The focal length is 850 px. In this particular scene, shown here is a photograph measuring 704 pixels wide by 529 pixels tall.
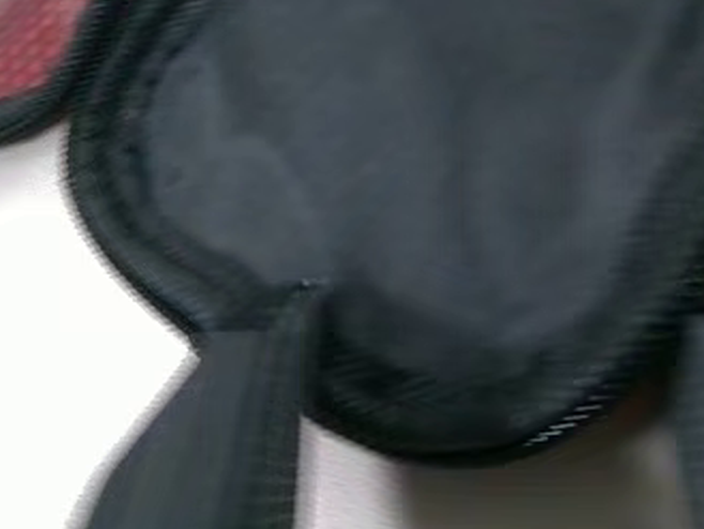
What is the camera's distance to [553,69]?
0.10 m

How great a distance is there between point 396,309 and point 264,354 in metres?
0.02

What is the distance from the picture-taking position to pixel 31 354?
0.459ft

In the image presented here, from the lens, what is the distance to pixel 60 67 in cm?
15.9

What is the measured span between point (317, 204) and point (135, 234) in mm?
26

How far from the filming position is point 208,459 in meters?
0.07

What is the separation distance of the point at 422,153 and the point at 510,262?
0.02m

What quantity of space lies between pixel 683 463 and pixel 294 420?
3.8 cm

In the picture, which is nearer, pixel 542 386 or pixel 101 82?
pixel 542 386

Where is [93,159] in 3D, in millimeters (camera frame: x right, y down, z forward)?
(-38, -15, 123)

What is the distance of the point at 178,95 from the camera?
0.13 metres

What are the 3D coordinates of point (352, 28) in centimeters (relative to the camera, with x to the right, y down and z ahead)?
(0.0, -3.4, 12.1)

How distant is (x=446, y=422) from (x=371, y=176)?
1.38 inches

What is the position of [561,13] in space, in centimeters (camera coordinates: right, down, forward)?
(2.8, -3.3, 10.7)

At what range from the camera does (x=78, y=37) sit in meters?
0.16

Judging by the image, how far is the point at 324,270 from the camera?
4.14 inches

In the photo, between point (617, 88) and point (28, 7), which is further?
point (28, 7)

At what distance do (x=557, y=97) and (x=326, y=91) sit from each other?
0.03 metres

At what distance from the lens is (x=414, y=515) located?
0.11 meters

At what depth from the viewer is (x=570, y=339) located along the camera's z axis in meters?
0.09

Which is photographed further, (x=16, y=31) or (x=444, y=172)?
(x=16, y=31)
